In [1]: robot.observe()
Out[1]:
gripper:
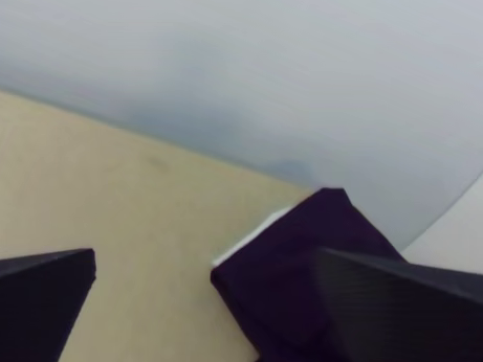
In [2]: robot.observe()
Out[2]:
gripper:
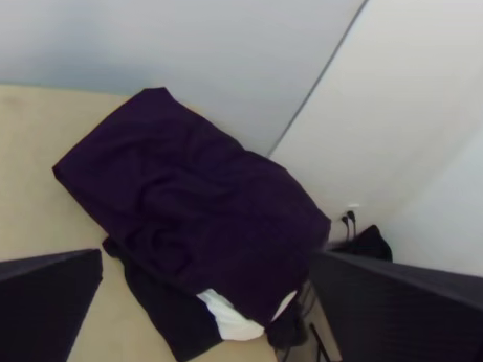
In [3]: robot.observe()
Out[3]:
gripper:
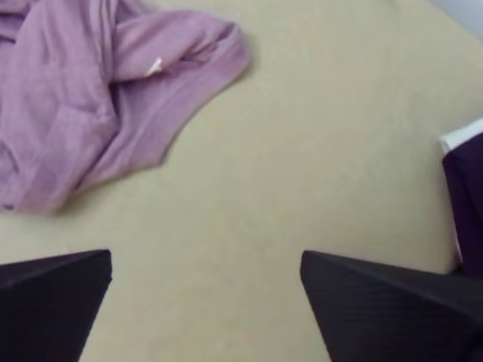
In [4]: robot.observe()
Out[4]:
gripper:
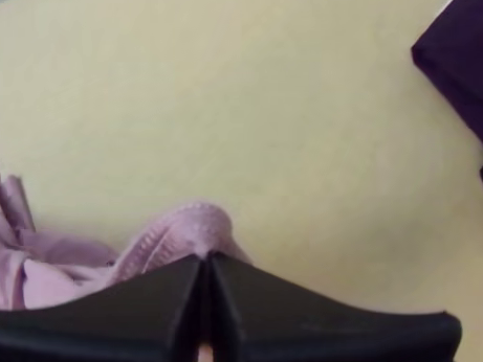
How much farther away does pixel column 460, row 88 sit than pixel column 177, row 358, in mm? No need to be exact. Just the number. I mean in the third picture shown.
87
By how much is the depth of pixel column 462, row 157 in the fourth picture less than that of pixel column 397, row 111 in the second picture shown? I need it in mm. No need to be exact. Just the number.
721
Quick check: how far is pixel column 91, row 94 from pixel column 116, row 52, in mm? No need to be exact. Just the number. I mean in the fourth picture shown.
54
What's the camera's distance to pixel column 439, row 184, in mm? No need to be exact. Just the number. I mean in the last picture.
234
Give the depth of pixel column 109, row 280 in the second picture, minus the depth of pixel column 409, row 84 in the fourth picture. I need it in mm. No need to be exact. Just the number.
93
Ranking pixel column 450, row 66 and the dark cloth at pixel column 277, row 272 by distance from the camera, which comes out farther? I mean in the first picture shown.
pixel column 450, row 66
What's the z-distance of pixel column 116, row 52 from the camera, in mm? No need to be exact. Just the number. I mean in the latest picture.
350
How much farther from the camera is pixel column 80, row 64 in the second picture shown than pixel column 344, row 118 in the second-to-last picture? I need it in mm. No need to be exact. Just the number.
283
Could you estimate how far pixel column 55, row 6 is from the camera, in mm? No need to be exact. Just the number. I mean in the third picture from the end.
452
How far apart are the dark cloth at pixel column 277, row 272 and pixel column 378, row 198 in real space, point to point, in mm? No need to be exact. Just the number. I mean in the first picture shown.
422
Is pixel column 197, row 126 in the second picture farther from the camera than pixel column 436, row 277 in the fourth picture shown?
yes
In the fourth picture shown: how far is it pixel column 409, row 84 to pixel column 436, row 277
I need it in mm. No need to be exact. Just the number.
151
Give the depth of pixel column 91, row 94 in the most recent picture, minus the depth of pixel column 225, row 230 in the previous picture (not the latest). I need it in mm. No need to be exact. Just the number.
102
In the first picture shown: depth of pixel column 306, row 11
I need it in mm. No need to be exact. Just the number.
411
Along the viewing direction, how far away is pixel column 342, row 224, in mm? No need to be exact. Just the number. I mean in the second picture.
1484
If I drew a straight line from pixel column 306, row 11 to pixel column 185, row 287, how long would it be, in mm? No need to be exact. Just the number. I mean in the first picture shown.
354
